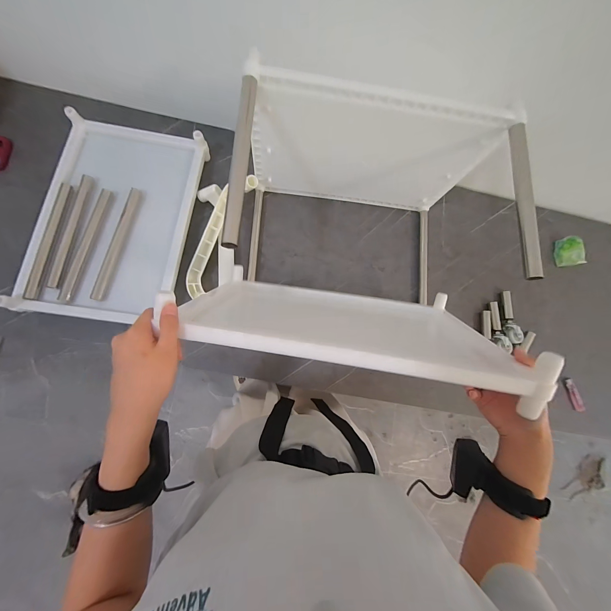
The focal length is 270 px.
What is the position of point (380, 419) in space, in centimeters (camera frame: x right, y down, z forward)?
(38.5, 58.4, 138.5)

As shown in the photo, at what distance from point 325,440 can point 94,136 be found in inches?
31.43

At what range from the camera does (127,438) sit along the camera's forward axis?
10.43 inches

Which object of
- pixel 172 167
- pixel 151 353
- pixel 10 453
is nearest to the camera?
pixel 151 353

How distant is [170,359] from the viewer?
0.29 meters

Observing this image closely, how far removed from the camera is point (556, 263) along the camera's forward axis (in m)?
0.75

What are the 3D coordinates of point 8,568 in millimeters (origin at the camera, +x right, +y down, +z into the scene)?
(-1208, 1073, 1099)

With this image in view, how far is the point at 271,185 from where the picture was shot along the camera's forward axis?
25.02 inches

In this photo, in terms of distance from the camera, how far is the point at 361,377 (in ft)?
2.09

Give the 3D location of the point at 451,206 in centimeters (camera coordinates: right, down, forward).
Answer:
(39.8, -26.9, 73.5)

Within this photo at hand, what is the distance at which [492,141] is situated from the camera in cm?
47.3

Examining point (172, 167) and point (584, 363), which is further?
point (584, 363)

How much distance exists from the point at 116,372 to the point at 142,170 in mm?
533

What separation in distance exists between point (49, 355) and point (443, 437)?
1869 mm

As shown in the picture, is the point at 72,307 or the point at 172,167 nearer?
the point at 72,307

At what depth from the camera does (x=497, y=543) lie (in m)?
0.34

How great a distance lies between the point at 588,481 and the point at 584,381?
124.3 centimetres

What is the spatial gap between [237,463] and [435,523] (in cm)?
129.8

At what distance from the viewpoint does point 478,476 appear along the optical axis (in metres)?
0.36

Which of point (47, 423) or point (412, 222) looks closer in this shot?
point (412, 222)

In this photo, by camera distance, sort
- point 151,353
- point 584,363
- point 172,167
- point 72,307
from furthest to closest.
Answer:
point 584,363 > point 172,167 > point 72,307 > point 151,353

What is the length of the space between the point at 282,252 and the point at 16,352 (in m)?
1.29

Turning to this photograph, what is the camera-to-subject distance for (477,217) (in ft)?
2.42
